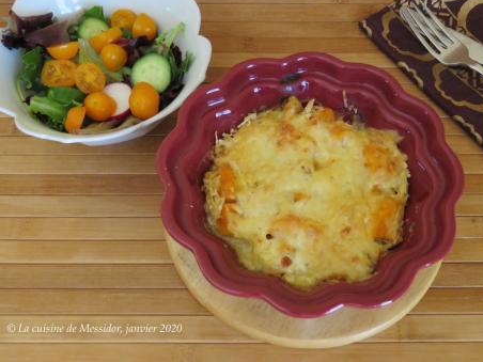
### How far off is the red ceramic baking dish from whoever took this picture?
65.5 cm

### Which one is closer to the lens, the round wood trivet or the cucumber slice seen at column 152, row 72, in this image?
the round wood trivet

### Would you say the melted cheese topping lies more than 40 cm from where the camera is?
yes

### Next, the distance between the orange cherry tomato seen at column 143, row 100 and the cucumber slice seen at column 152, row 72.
3.4 cm

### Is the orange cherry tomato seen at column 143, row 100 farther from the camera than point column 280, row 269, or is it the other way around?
the orange cherry tomato seen at column 143, row 100

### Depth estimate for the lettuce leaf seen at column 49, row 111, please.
68.3 cm

